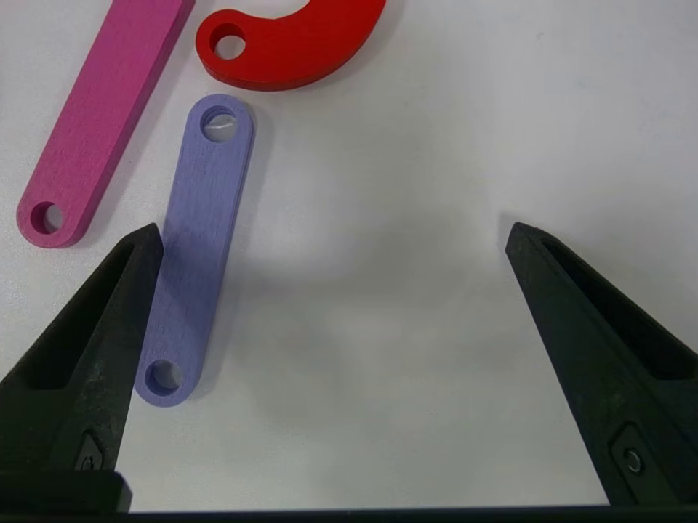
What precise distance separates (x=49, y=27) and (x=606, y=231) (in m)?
0.173

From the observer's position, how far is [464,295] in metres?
0.139

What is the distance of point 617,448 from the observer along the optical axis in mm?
86

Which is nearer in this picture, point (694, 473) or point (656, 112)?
point (694, 473)

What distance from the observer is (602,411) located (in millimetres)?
90

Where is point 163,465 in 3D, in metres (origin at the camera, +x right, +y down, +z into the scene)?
(-0.053, 0.059, 0.131)

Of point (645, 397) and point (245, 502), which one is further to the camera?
point (245, 502)

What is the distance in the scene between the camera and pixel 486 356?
0.457 feet

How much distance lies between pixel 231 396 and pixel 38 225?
74 millimetres

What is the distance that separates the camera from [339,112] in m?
0.136

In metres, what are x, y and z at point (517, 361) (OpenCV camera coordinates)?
(0.048, 0.029, 0.140)

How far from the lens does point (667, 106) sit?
145 mm

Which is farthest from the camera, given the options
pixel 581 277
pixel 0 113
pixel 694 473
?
pixel 0 113

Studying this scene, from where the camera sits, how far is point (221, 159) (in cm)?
12.7

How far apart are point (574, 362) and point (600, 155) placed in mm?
73

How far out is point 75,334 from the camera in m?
0.083

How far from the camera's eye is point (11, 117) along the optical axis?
4.98 inches

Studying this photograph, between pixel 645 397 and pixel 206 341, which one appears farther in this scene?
pixel 206 341

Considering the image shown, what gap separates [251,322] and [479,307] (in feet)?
0.215

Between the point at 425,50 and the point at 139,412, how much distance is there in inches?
5.27

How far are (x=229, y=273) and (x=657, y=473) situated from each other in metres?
0.103

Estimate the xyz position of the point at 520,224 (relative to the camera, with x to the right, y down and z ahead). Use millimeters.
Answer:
(46, -10, 133)

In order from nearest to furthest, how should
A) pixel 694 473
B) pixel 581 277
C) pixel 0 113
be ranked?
pixel 694 473, pixel 581 277, pixel 0 113
